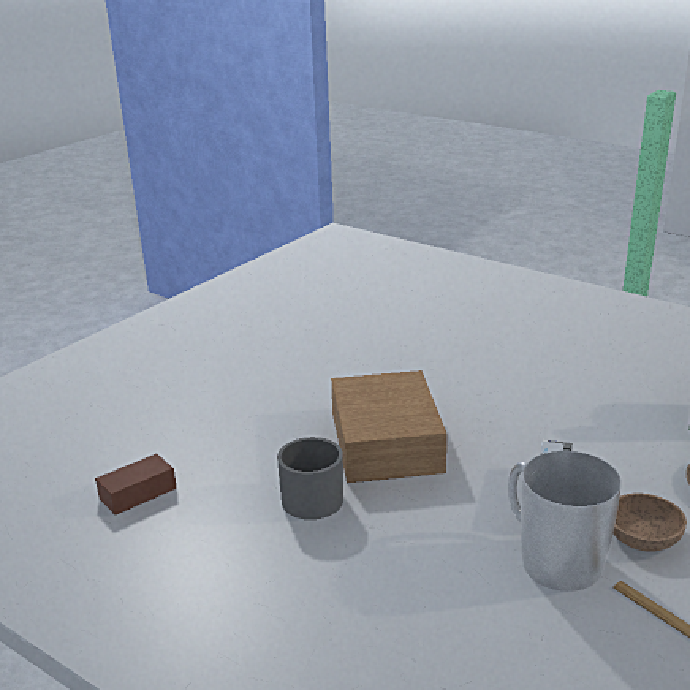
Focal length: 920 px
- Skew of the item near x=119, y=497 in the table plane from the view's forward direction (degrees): 53°
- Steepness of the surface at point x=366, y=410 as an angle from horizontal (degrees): 0°
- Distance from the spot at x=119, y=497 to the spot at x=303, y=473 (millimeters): 218 millimetres
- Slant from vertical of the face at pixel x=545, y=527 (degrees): 2°
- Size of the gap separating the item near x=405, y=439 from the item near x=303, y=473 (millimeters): 14 millimetres
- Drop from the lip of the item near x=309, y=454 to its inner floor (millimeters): 61 millimetres
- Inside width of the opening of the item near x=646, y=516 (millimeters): 77 millimetres
